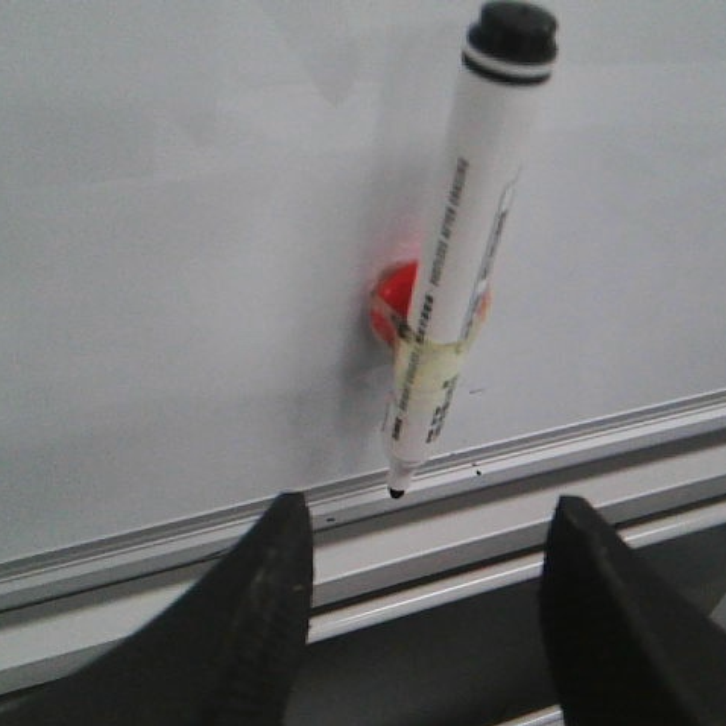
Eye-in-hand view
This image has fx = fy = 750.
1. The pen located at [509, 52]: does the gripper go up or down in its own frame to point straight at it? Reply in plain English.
For pointing at the pen located at [509, 52], the required vertical shift in gripper coordinates is up.
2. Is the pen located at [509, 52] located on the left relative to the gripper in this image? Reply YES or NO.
NO
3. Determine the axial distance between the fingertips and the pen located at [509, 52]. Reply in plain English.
The axial distance from the jaws to the pen located at [509, 52] is 3.5 centimeters.
